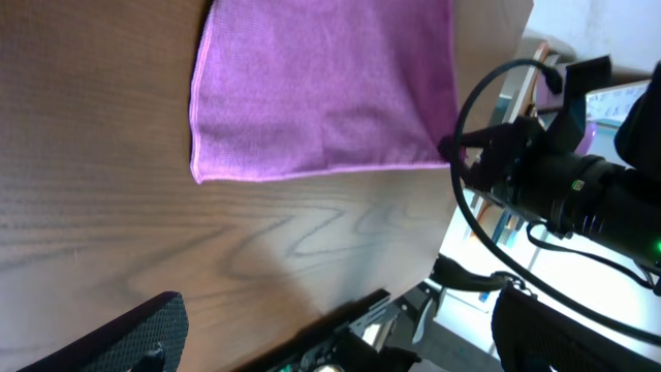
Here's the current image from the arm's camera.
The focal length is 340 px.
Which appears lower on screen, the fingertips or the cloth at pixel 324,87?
the fingertips
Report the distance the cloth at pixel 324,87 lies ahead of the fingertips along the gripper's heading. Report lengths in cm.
approximately 28.8 cm
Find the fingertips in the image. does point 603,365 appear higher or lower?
lower
